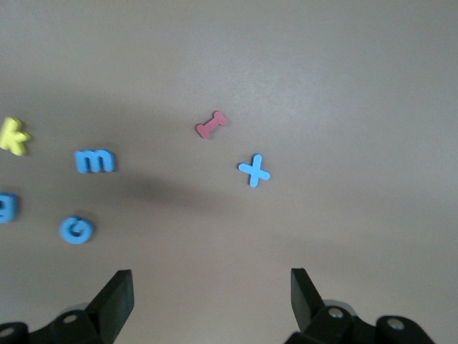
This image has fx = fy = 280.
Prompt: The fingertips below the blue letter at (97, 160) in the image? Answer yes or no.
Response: Yes

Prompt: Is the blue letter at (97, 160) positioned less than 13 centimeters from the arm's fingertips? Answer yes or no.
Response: No

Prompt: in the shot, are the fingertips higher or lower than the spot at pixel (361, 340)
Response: Higher

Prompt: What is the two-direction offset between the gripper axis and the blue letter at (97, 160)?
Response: 13.6 centimeters to the left, 5.6 centimeters up

